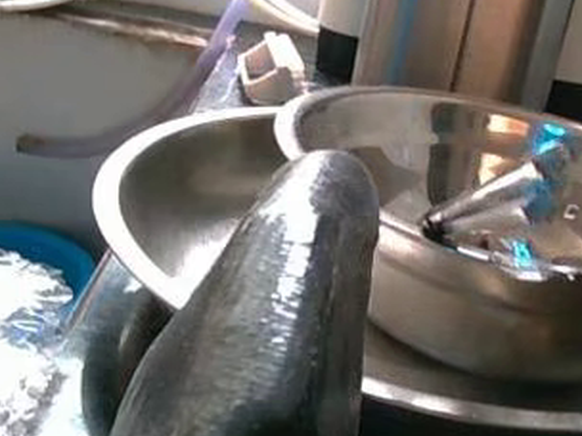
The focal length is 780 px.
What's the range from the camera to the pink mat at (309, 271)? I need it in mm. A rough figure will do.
I don't see any pink mat in this image.

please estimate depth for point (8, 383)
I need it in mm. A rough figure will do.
166 mm

